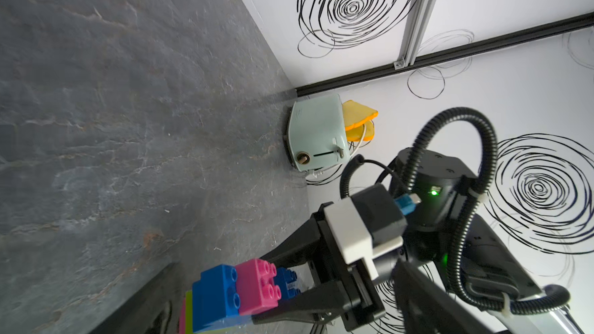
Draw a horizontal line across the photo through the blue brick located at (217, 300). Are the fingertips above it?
Yes.

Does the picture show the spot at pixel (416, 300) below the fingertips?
Yes.

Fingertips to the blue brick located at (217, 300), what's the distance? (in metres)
Around 0.094m.

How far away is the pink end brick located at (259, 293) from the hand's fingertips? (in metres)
Around 0.086m.

